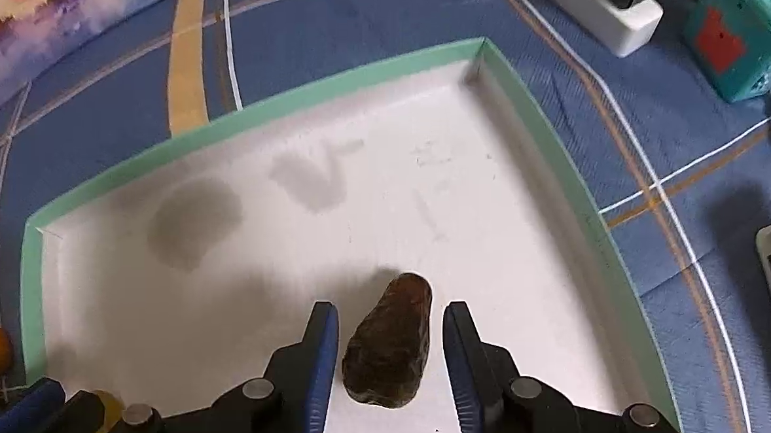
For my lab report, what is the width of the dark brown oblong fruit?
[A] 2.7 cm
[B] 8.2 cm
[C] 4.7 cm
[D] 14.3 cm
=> [A]
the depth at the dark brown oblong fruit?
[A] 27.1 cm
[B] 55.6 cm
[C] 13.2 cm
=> [C]
